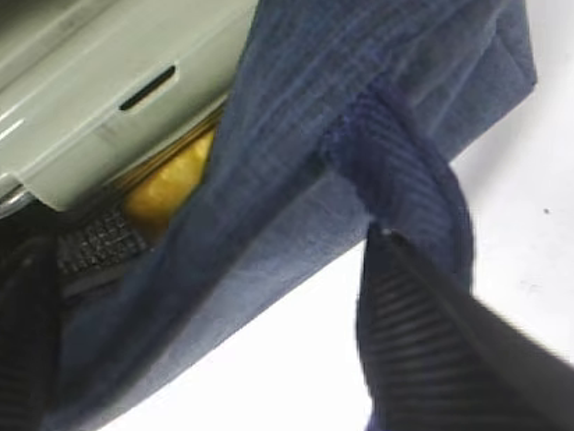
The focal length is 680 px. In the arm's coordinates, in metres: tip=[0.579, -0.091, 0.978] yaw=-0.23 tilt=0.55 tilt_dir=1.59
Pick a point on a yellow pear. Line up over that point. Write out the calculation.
Yellow pear: pixel (172, 176)
Where the gripper would land: (265, 235)
Gap right in the image: about -0.024 m
Gap up in the image: about 0.022 m
Image right, in the arm's axes = (cos(yaw), sin(yaw)) = (cos(-0.23), sin(-0.23)) = (0.974, -0.228)
Image up, in the arm's axes = (-sin(yaw), cos(yaw)) = (0.228, 0.974)
Move = gap right * image right + gap up * image up = -0.024 * (0.974, -0.228) + 0.022 * (0.228, 0.974) = (-0.018, 0.027) m
New position = tip + move = (0.579, -0.091) + (-0.018, 0.027) = (0.561, -0.064) m
Distance to move = sqrt((-0.018)^2 + 0.027^2) = 0.032 m
Lined up before moving (within 0.02 m)? 0.032 >= 0.02, so no
